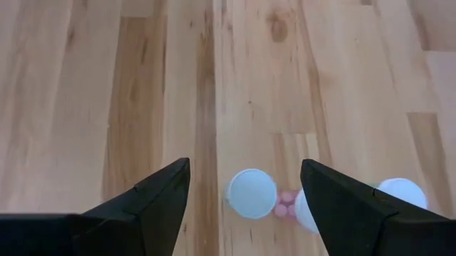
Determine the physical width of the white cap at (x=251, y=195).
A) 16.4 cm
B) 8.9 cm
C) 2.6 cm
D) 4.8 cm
C) 2.6 cm
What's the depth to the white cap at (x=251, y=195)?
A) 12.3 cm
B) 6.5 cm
A) 12.3 cm
